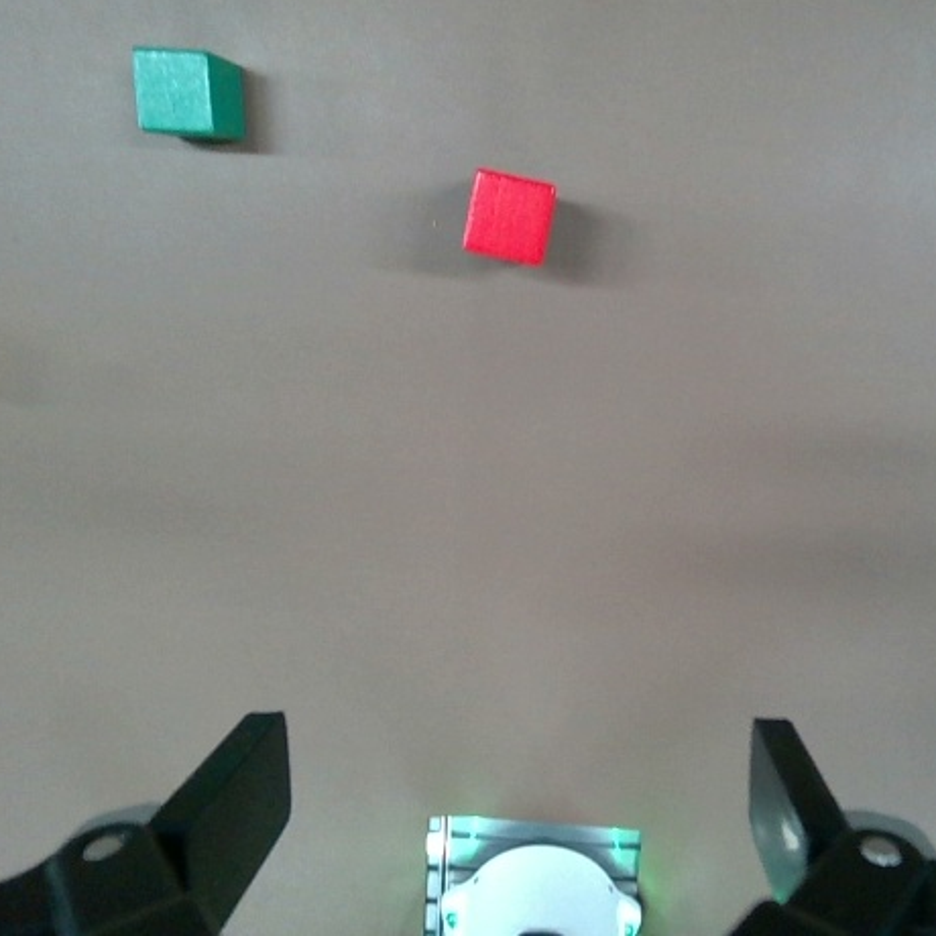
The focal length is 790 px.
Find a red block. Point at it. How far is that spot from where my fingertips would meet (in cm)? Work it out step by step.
Where the fingertips would meet: at (529, 737), depth ≈ 16.4 cm
Red block: at (511, 220), depth ≈ 50.4 cm
Forward = object depth - fingertip depth = 50.4 - 16.4 = 34.0 cm
Right of the fingertips ≈ -3.4 cm
Down from the fingertips ≈ -20.7 cm
Straight-line distance = sqrt(forward^2 + right^2 + down^2) = sqrt(34.0^2 + (-3.4)^2 + (-20.7)^2) = 40.0 cm
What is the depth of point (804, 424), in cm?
61.7
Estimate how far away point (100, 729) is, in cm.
69.1
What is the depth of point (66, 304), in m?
0.586
